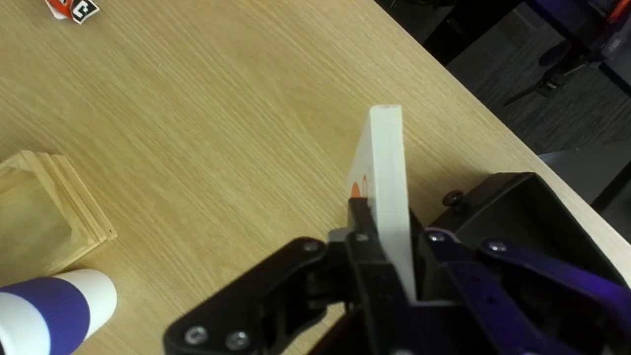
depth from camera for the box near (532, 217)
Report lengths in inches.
about 16.1 in

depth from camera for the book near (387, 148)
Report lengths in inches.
about 5.8 in

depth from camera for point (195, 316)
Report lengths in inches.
about 3.5 in

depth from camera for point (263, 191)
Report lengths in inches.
about 16.2 in

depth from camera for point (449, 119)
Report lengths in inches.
about 16.5 in

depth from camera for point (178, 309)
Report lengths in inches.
about 16.1 in

